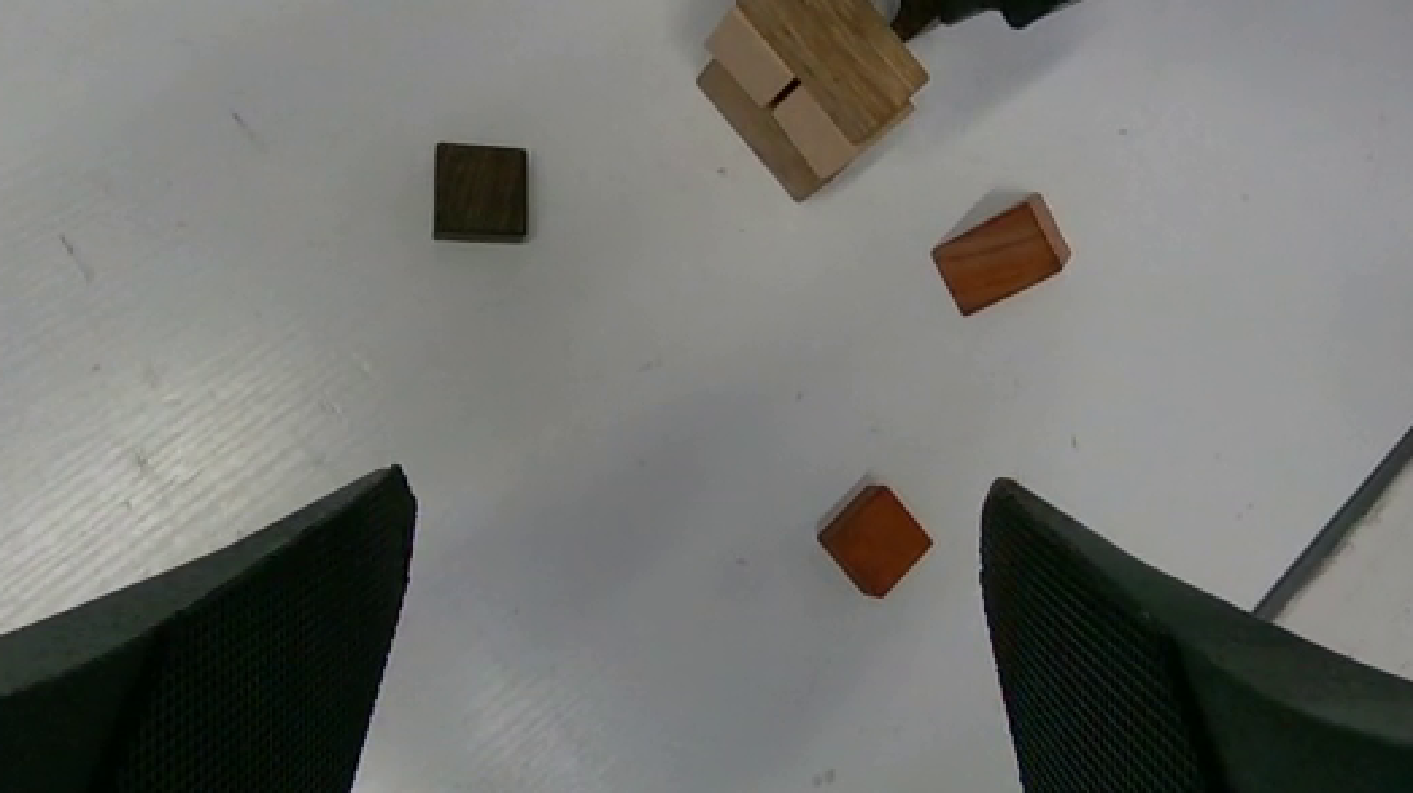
The span of the dark block at column 481, row 179 from edge to edge is 3.0cm.
Relative to the camera, the dark block at column 481, row 179 sits at a depth of 34.9cm.
